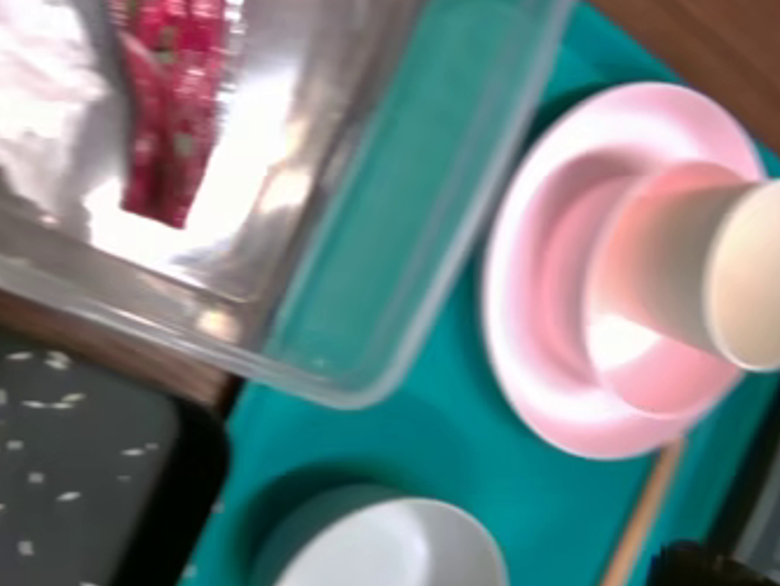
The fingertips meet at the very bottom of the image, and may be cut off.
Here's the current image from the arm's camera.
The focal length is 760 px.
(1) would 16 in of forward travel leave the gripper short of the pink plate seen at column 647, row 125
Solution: No
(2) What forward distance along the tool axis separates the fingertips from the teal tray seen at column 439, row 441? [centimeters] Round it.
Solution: Close to 23 cm.
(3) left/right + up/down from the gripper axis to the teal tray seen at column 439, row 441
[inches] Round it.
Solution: Go 3 in right and 6 in down.
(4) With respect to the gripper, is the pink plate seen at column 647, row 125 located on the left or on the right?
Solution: Going by the photo, right.
